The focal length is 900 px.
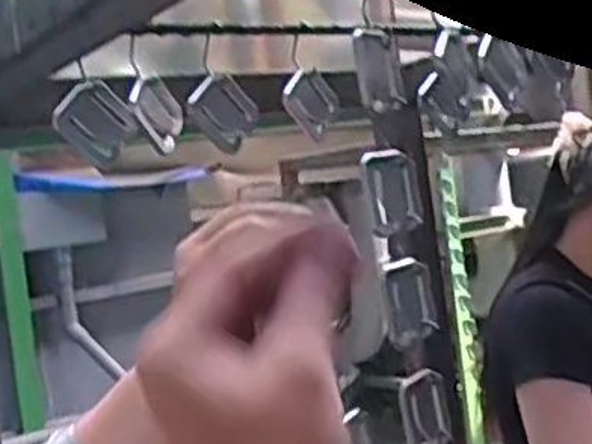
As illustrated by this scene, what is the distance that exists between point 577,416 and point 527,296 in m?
0.177

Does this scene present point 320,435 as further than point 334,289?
No

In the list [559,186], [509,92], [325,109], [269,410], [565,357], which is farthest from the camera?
[559,186]

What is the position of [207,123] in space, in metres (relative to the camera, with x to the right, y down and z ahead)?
(-0.048, -0.054, 0.491)

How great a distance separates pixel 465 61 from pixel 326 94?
0.108m

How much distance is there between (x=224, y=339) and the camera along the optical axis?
306mm

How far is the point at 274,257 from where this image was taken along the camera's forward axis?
32.0 cm

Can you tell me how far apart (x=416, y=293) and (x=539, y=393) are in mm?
790

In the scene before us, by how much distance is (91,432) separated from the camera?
1.857 feet

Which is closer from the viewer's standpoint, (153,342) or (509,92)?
(153,342)

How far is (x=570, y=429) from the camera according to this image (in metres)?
1.153

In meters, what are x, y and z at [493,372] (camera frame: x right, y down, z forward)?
(0.292, 0.223, 1.334)

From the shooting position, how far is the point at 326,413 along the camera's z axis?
0.288m

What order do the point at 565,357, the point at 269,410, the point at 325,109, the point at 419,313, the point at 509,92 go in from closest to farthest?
the point at 269,410
the point at 419,313
the point at 509,92
the point at 325,109
the point at 565,357

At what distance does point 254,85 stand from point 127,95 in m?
0.083

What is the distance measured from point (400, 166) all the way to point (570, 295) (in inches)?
31.90

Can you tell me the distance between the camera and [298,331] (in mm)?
301

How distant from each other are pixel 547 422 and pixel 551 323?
0.415 feet

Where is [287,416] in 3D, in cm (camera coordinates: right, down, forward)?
(-0.3, 6.1, 28.0)

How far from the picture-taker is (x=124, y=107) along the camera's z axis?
0.459 metres

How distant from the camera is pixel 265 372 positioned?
0.951 ft

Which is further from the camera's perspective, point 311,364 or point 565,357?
point 565,357

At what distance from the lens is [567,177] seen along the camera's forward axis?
4.210ft
